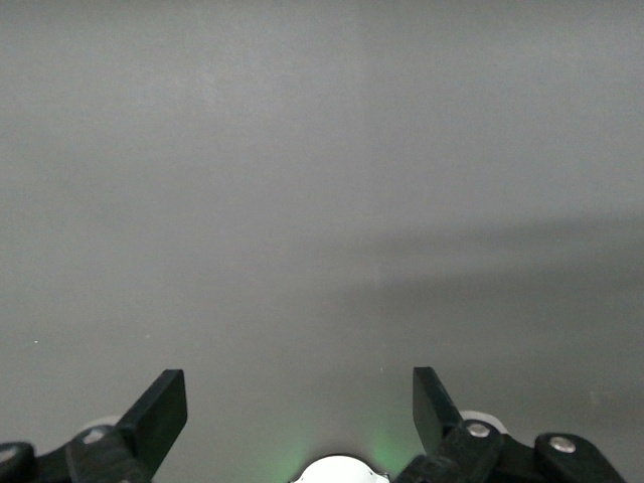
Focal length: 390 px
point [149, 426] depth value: 0.120 m.
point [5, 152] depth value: 0.559 m.
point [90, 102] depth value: 0.541 m.
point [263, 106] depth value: 0.542 m.
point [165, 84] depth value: 0.534 m.
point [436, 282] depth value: 0.611 m.
